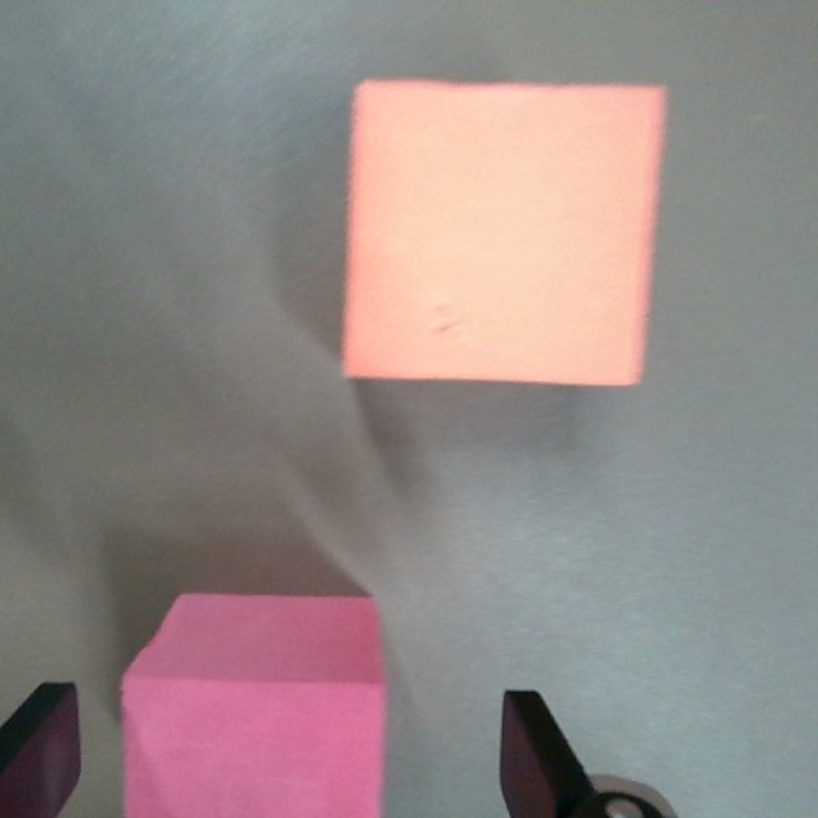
Question: Put a dot at the midpoint of the orange block at pixel (506, 196) and the deep pink block at pixel (253, 696): is the deep pink block at pixel (253, 696) to the dot's right or left?
Answer: left

Question: If the deep pink block at pixel (253, 696) and the orange block at pixel (506, 196) were swept rightward together in the camera's view, which of the orange block at pixel (506, 196) or the deep pink block at pixel (253, 696) would be at the back, liable to be bumped from behind?
Answer: the deep pink block

